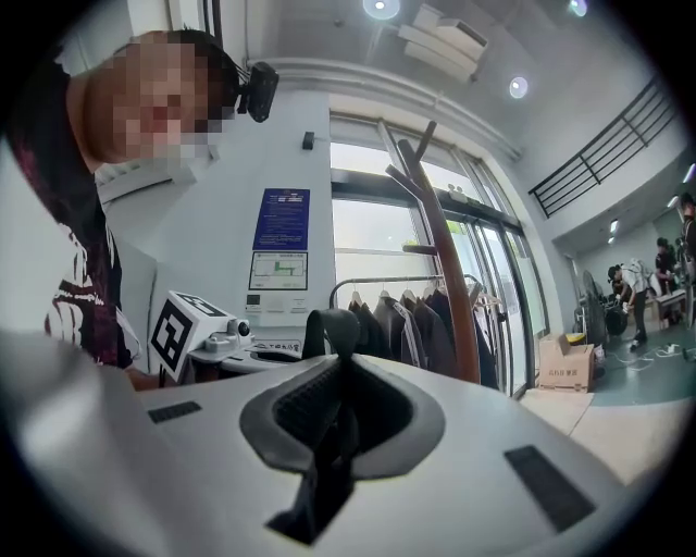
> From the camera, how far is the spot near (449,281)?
235 mm
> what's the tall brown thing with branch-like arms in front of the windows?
a wooden coat stand
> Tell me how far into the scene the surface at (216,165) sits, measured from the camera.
944 mm
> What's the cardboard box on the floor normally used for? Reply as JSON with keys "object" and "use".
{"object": "cardboard box", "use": "packing, storing or shipping goods"}
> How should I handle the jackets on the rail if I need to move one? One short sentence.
Lift it by the hanger and unhook it from the rail so the fabric doesn't drag or crease.
